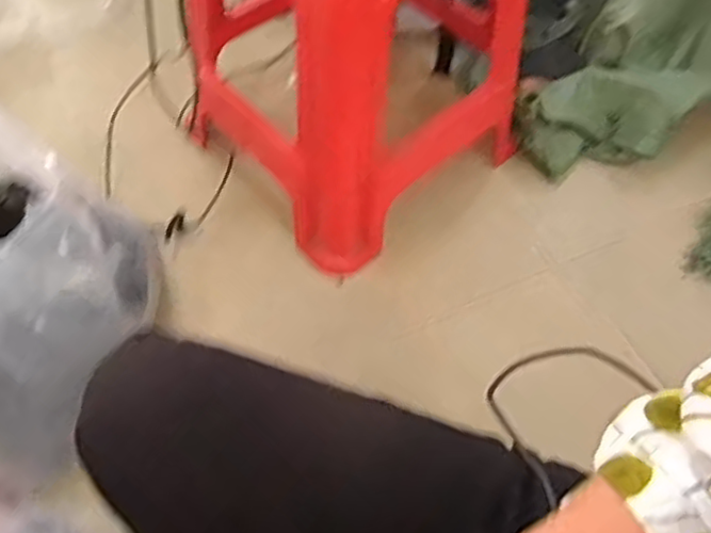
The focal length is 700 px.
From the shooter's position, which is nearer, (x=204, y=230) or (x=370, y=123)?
(x=370, y=123)

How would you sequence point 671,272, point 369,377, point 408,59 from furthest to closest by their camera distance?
point 408,59, point 671,272, point 369,377

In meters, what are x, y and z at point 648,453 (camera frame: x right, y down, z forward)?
(0.138, 0.088, 0.350)

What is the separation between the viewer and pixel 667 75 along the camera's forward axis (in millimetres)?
1110

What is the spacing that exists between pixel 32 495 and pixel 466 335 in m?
0.59

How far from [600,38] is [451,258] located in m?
0.51

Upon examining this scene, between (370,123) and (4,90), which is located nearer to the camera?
(370,123)

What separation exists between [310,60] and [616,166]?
55.5 centimetres

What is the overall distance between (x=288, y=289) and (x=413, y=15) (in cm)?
56.7

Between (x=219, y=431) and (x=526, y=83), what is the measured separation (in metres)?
0.83

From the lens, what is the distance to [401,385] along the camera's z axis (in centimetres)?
96.0

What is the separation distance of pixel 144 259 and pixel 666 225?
0.76m

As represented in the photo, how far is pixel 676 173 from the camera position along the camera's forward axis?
108.3cm

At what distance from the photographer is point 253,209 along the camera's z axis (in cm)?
101.4

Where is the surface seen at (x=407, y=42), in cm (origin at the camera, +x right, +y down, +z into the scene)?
(9.2, -40.2, 123.5)

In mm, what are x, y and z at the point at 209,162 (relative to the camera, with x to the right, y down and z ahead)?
(-245, -174, 1144)

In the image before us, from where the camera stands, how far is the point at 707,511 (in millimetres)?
325

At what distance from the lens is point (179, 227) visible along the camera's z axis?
1027mm

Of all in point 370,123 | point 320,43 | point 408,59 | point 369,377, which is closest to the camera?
point 320,43

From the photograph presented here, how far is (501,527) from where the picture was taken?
426 millimetres

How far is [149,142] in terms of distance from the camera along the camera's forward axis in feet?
3.48

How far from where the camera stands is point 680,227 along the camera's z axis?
42.19 inches
